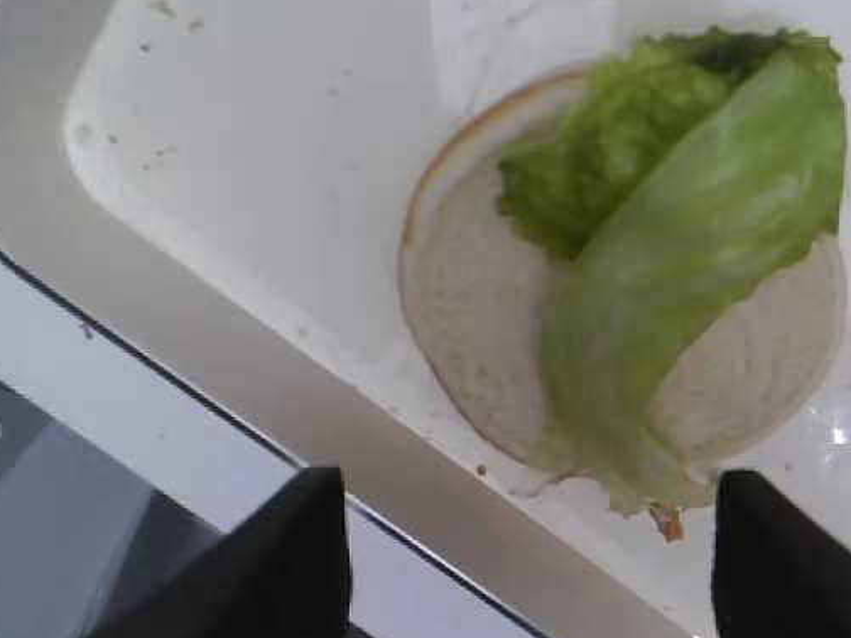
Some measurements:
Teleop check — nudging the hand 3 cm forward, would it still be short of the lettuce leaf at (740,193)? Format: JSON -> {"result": true}
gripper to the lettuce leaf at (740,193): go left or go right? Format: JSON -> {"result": "right"}
